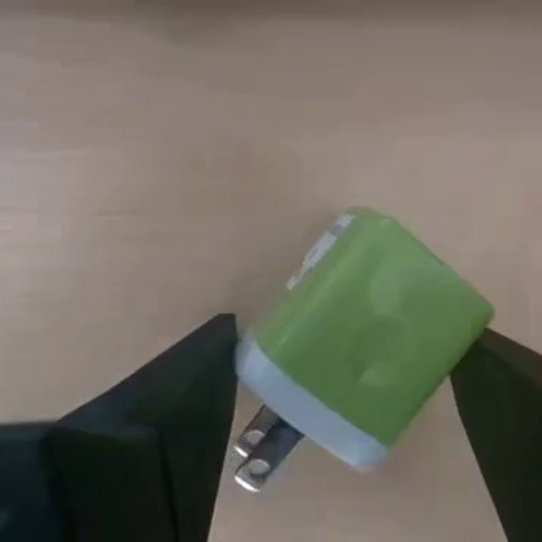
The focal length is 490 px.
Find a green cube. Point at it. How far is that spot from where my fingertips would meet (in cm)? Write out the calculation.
Where the fingertips would meet: at (348, 353), depth ≈ 10.9 cm
Green cube: at (363, 322), depth ≈ 8.7 cm
Forward = object depth - fingertip depth = 8.7 - 10.9 = -2.2 cm
Right of the fingertips ≈ 0.1 cm
Down from the fingertips ≈ -0.9 cm
Total distance = √(forward² + right² + down²) = √((-2.2)² + 0.1² + (-0.9)²) = 2.4 cm
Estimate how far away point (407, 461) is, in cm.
12.2
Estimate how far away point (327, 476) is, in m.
0.120
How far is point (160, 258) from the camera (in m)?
0.108
